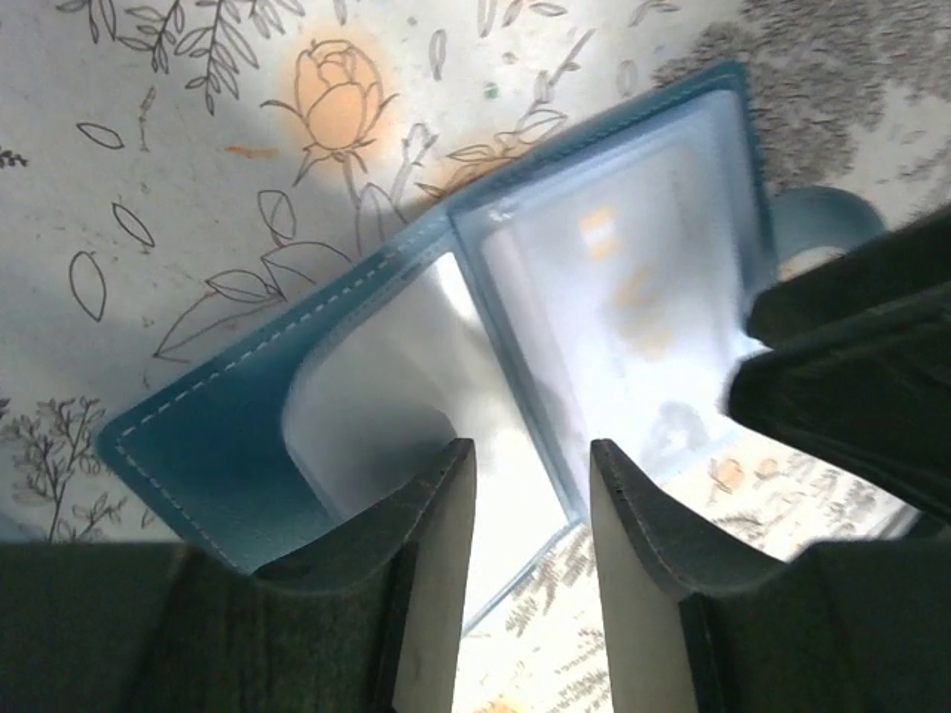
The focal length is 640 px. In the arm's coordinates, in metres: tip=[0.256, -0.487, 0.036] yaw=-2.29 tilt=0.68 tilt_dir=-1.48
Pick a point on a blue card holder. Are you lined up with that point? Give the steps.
Blue card holder: at (626, 211)
Going straight down, the gripper lands at: (506, 417)
Error right in the image ≈ 0.032 m
Error up in the image ≈ 0.049 m
Image right, in the arm's axes = (cos(yaw), sin(yaw)) = (cos(-2.29), sin(-2.29)) = (-0.659, -0.752)
Image up, in the arm's axes = (-sin(yaw), cos(yaw)) = (0.752, -0.659)
Move = error right * image right + error up * image up = 0.032 * (-0.659, -0.752) + 0.049 * (0.752, -0.659) = (0.016, -0.056) m
Target = tip + move = (0.256, -0.487) + (0.016, -0.056) = (0.272, -0.543) m
Length of the move = sqrt(0.016^2 + (-0.056)^2) = 0.058 m
Lined up (within 0.02 m)? 0.058 >= 0.02, so no
